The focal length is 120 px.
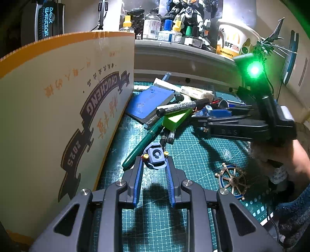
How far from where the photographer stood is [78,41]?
5.7cm

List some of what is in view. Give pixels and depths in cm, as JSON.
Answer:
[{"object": "green cutting mat", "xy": [194, 155], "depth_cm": 18.7}, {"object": "printed carton", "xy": [58, 116], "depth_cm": 6.0}]

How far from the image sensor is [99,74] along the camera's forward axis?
10.7 centimetres

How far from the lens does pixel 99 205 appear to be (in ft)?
0.203

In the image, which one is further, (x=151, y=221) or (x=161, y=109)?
(x=161, y=109)

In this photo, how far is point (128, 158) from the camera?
161 mm

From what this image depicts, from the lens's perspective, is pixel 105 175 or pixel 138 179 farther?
pixel 105 175

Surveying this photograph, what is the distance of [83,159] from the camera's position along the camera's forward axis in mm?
97

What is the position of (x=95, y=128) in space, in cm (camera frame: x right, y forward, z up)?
(-6.4, 11.8, 0.1)

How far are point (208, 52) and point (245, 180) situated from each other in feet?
1.189

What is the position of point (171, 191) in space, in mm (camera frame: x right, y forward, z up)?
(11, 75, -43)

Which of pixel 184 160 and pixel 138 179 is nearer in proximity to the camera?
pixel 138 179

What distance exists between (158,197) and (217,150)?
136 mm

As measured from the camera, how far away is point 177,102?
10.18 inches

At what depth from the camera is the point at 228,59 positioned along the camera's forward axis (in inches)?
11.57

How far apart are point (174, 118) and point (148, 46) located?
0.256 m

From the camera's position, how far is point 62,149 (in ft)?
0.215

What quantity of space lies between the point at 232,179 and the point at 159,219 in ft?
0.410
